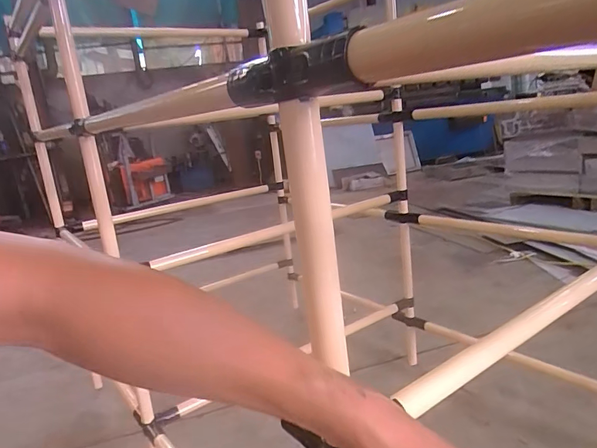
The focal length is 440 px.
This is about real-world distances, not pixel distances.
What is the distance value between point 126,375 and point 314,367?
12.3cm

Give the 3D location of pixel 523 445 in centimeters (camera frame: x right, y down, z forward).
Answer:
(56.1, 55.2, 110.5)

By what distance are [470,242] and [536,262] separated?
1.274 feet

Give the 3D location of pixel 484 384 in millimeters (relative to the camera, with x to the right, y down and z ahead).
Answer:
(526, 455, 1255)

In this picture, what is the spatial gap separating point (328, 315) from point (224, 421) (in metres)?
1.076

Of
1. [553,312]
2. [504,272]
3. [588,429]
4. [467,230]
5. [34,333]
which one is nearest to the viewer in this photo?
[34,333]

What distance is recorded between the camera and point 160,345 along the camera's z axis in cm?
28.6

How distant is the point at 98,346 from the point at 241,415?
43.61 inches

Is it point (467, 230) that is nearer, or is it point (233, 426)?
point (233, 426)

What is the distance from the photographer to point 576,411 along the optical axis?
1.085 meters

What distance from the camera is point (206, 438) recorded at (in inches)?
49.69

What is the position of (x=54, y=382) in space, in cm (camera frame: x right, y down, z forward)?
(-82.7, 53.8, 150.8)

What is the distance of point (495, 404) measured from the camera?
1212 millimetres

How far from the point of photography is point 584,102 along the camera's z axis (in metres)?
0.909

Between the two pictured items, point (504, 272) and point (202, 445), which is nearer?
point (202, 445)

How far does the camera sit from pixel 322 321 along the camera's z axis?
0.355 meters

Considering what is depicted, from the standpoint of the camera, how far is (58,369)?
154.3cm

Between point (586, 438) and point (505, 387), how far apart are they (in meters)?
0.222

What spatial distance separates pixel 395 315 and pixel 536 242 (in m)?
1.275

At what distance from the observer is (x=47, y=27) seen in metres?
1.139

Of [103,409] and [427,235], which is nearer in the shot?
[103,409]

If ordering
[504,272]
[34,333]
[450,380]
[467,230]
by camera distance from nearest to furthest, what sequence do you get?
[34,333], [450,380], [504,272], [467,230]

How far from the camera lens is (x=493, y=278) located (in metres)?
2.113
